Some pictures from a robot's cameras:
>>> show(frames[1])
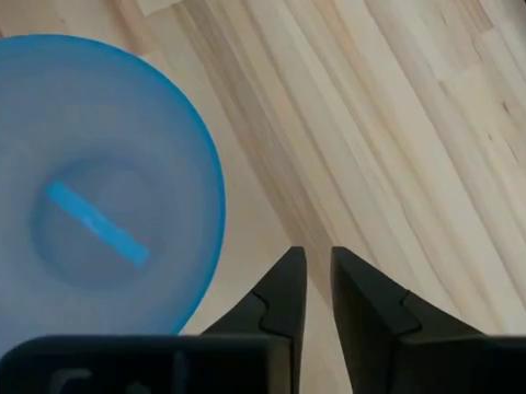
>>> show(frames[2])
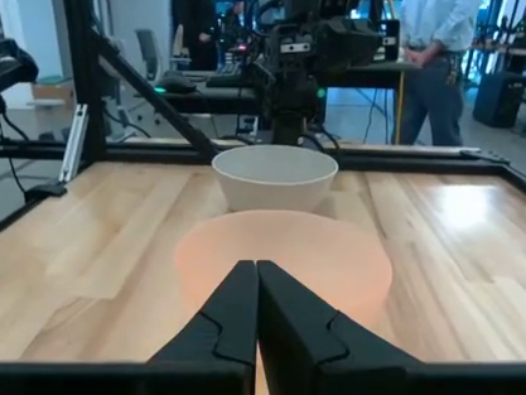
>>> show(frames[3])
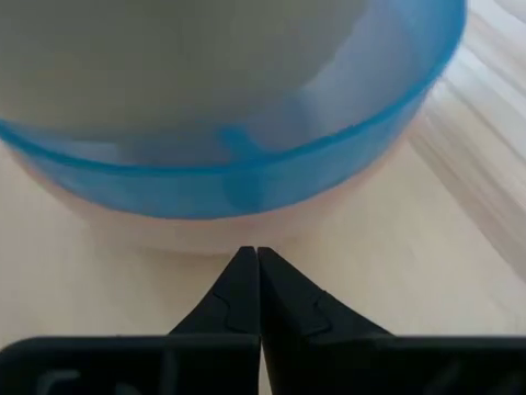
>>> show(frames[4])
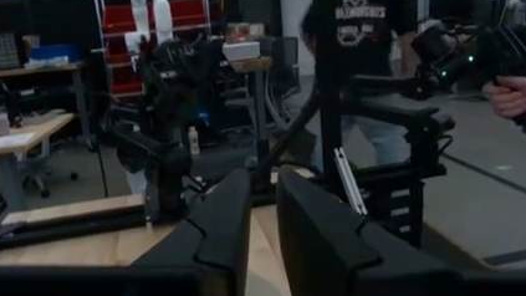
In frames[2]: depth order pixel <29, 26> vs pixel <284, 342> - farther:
Pixel <29, 26>
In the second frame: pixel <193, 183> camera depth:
66 cm
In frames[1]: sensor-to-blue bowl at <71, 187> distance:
24 cm
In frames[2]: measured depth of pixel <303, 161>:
60 cm
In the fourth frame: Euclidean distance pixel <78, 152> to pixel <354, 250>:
438 cm
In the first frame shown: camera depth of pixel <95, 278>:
23 cm
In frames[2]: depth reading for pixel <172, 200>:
60 cm
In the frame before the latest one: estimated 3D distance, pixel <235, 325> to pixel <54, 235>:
14 cm
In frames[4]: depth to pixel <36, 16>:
414 cm
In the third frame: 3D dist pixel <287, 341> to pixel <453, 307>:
11 cm
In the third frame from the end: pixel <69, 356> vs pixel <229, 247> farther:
Pixel <229, 247>
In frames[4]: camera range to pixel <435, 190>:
261 cm
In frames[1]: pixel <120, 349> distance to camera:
4 cm
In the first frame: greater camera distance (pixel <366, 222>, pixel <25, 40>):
Pixel <366, 222>
